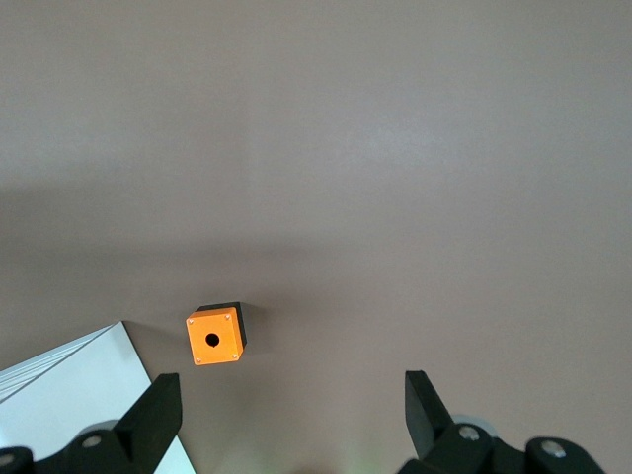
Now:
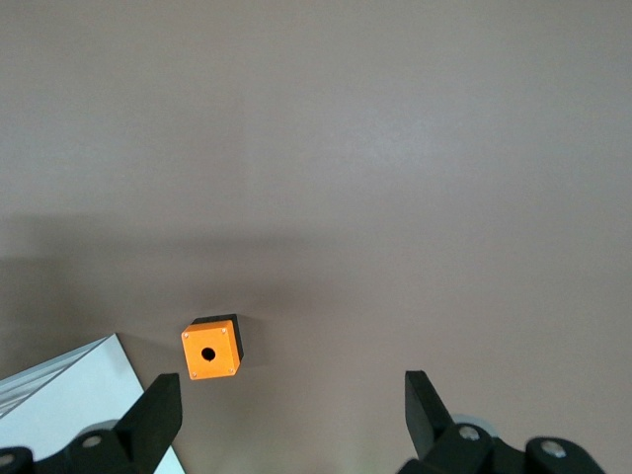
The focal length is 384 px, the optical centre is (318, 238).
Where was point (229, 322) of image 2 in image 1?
[233, 309]
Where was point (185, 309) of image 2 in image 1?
[189, 297]
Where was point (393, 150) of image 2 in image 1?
[393, 140]
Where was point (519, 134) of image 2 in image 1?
[516, 125]
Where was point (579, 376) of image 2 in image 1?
[577, 364]
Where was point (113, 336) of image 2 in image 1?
[118, 323]
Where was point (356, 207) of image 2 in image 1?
[357, 197]
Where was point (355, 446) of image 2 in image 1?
[357, 434]
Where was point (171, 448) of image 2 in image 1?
[175, 439]
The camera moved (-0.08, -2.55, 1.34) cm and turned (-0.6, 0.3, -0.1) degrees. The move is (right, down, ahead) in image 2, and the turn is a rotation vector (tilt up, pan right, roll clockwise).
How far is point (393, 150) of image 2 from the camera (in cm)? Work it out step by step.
Same point in image 1: (393, 140)
Lens distortion: small
Corrected for the turn = (393, 140) rotated by (0.6, -0.3, 0.1) degrees = (391, 136)
Shift in y = 136 − 150 = -14 px
Pixels from centre = 136 − 238 = -102 px
Depth = (focal length × move down − pixels from centre × move ahead) ÷ shift = (384 × (-2.55) − (-102) × 1.34) ÷ (-14) = (-979.2 − (-136.68)) ÷ (-14) = -842.52 ÷ (-14) = 60.2 cm
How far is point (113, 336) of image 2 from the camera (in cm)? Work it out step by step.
Same point in image 1: (118, 323)
Lens distortion: small
Corrected for the turn = (118, 323) rotated by (0.6, -0.3, 0.1) degrees = (116, 319)
Shift in y = 319 − 336 = -17 px
Pixels from centre = 319 − 238 = 81 px
Depth = (focal length × move down − pixels from centre × move ahead) ÷ shift = (384 × (-2.55) − 81 × 1.34) ÷ (-17) = (-979.2 − 108.54) ÷ (-17) = -1087.74 ÷ (-17) = 64.0 cm
